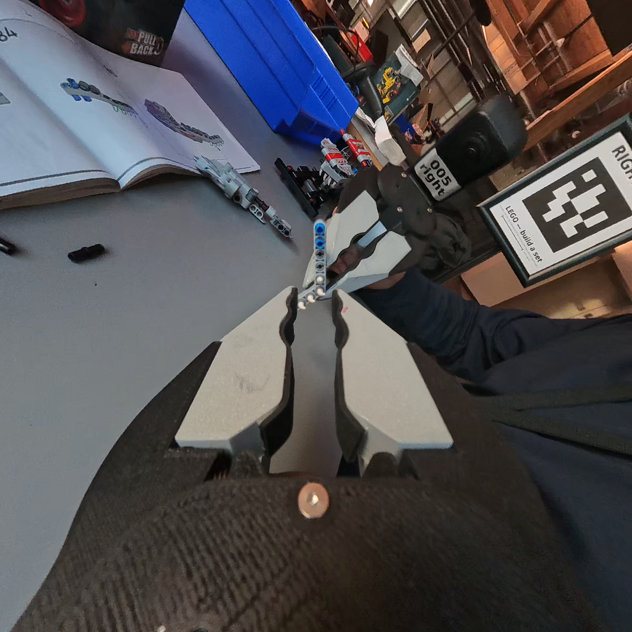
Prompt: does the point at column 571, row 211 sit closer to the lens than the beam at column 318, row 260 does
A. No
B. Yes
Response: A

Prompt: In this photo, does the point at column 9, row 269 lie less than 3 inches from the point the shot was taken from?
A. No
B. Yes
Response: A

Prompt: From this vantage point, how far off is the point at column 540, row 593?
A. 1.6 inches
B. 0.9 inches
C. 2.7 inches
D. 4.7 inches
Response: A

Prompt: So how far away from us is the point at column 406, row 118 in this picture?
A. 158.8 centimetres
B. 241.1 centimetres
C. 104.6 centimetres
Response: B

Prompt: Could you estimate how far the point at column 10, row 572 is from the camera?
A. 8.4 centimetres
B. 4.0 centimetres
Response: A

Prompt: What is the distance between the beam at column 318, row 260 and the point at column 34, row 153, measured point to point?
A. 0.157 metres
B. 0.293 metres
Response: A

